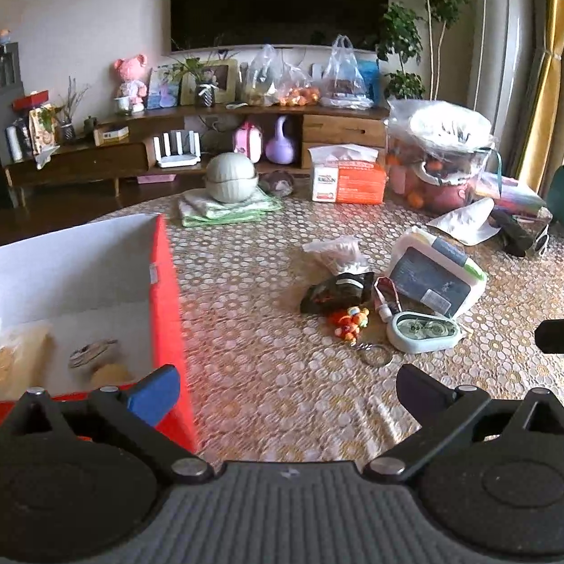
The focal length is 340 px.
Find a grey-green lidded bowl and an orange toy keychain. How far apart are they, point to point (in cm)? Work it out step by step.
Grey-green lidded bowl: at (232, 176), depth ≈ 51.3 cm
Orange toy keychain: at (349, 322), depth ≈ 33.3 cm
Difference across the image ≈ 26.0 cm
Depth difference = 51.3 - 33.3 = 18.0 cm
Total distance = √(difference across the image² + depth difference²) = √(26.0² + 18.0²) = 31.6 cm
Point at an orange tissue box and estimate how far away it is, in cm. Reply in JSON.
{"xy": [347, 178], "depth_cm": 55.1}
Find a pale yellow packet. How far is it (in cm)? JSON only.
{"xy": [18, 356], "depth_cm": 25.3}
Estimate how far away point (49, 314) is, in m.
0.329
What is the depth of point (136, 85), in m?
1.558
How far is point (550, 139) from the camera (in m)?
1.167
